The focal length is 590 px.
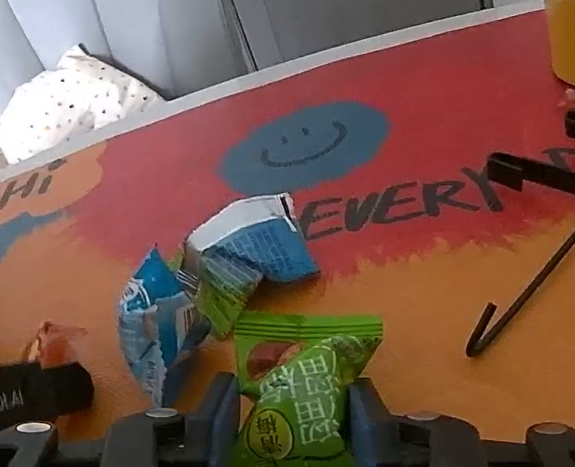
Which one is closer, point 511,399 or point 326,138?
point 511,399

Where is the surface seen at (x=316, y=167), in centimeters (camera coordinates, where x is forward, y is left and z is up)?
(30.3, -1.5, 3.4)

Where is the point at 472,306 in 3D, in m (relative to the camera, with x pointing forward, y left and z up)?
(0.198, -0.064, -0.025)

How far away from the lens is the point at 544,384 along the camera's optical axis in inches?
6.46

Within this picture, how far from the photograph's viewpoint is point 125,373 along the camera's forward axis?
22.5cm

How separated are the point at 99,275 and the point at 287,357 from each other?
0.573ft

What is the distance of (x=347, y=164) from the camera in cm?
29.6

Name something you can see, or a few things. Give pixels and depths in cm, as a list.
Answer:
- green packet (299, 404): 12.7 cm

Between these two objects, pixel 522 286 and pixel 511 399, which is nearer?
pixel 511 399

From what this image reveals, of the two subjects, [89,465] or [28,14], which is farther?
[28,14]

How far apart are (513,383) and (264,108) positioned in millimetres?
263

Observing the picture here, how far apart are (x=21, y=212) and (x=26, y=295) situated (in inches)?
4.36

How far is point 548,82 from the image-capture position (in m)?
0.302

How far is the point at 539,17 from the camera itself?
38.0cm

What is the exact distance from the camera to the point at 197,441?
0.319ft

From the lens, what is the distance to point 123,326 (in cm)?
19.9

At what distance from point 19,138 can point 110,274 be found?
0.682 metres

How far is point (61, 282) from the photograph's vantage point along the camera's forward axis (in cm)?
29.5
